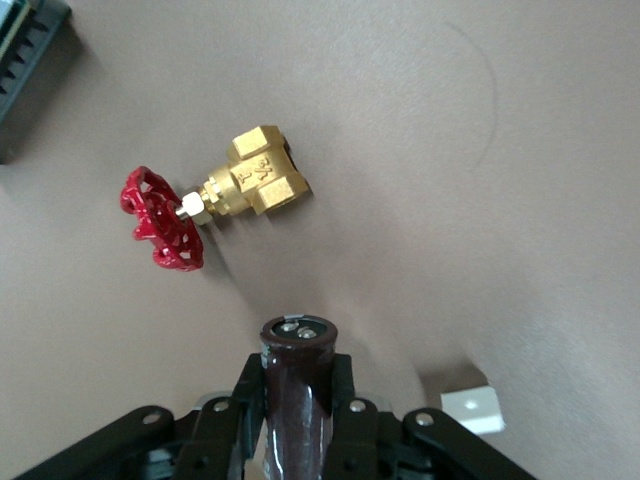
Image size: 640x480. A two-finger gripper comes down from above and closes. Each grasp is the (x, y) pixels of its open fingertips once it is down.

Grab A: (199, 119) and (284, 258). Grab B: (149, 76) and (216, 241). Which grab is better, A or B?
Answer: A

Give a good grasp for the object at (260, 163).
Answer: [[213, 121], [264, 249]]

